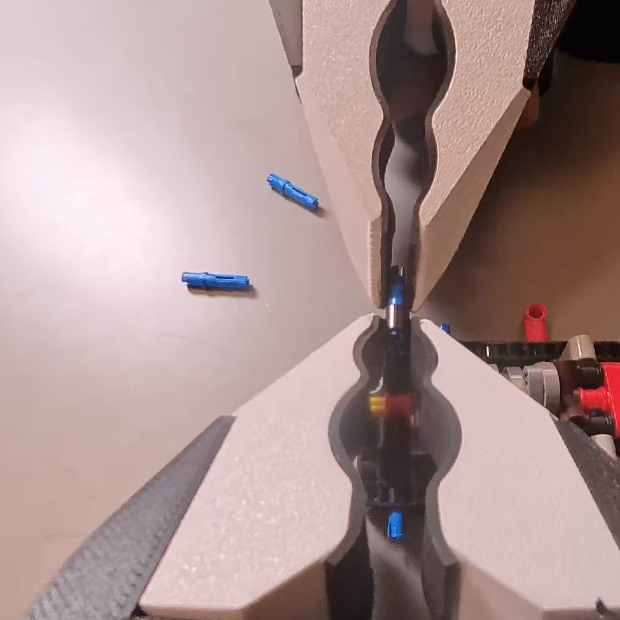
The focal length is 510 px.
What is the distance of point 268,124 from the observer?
24.9 cm

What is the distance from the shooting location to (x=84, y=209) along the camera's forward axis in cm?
23.3

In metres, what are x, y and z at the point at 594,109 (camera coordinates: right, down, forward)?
(0.134, -0.093, 0.231)

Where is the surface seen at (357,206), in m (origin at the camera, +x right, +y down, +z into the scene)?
(0.015, -0.027, 0.142)

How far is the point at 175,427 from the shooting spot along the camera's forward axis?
0.573ft

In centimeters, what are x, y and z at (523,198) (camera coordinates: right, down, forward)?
(9.1, -4.6, 20.8)

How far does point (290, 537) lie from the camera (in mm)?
71

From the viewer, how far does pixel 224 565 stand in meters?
0.07

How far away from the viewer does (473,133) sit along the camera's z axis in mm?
135

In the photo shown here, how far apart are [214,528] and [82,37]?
0.960ft

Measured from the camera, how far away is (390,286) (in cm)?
14.6

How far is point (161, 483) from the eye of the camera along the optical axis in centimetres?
8.4

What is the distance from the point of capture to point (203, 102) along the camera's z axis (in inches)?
10.32
